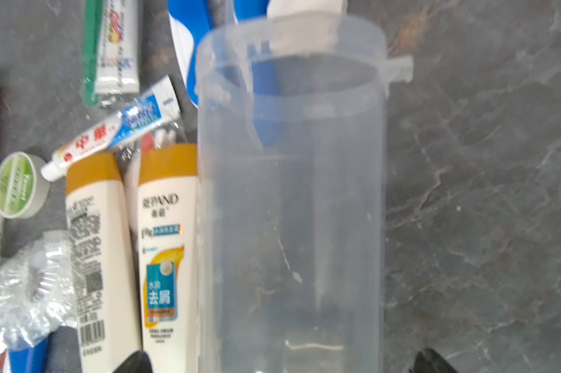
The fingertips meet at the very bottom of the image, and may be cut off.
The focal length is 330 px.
Question: How far is the toothpaste tube at pixel (151, 112) displaced vertically from the end effector's aim, in the end effector frame? (Unit: centimeters) A rough figure will do. Format: JSON Count down as positive.
Answer: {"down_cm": -3}

Question: gripper to the cream bottle at pixel (167, 165) move?? left right up down fwd back
(Unit: centimeters) A rough figure will do. Format: JSON Positive means right and down and forward.
Answer: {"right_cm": -7, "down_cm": -1, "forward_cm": 10}

Question: After a 6cm push forward along its pointing axis, is the end effector still shy of the toothpaste tube at pixel (151, 112)? Format: JSON
Answer: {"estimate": true}

Question: If you want to line up with the toothpaste tube at pixel (151, 112), is it a left or a right move? Format: JSON
Answer: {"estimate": "left"}

